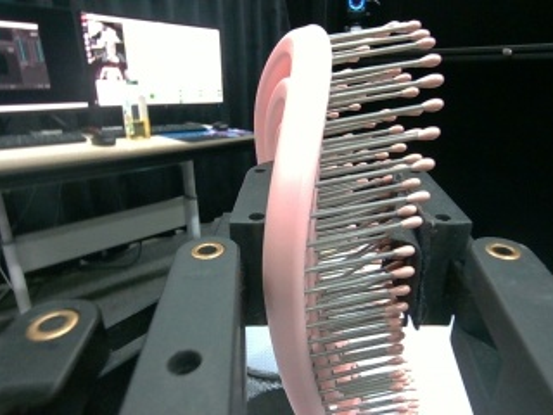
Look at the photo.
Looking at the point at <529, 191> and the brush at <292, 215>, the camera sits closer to the brush at <292, 215>.
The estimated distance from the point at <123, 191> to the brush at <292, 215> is 200.8 centimeters.
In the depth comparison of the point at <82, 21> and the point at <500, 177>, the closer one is the point at <500, 177>.
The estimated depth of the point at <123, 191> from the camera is 193.5 centimeters.
